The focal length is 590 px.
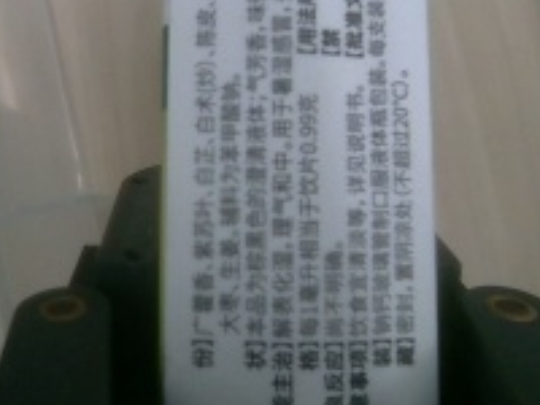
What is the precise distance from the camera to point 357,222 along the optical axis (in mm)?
71

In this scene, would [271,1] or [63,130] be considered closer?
[271,1]

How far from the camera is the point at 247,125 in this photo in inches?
2.67

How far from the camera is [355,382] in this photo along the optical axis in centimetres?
7.0

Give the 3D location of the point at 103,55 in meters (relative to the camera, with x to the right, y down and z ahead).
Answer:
(-0.056, -0.050, 0.191)

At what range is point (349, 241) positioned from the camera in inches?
2.77

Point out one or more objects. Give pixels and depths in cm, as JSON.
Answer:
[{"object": "carton", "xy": [301, 120], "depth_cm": 6.9}]

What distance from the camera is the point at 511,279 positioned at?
0.687 feet

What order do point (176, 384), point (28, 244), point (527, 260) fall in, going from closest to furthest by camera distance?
point (176, 384) < point (28, 244) < point (527, 260)

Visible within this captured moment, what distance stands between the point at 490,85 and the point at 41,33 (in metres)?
0.153

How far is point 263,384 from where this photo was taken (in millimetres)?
67

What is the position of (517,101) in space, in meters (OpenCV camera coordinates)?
(0.082, -0.034, 0.208)

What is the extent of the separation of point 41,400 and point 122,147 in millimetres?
145

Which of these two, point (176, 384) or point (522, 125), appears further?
point (522, 125)

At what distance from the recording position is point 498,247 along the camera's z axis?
0.209 metres

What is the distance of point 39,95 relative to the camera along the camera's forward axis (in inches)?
7.43

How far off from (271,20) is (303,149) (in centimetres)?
1.6
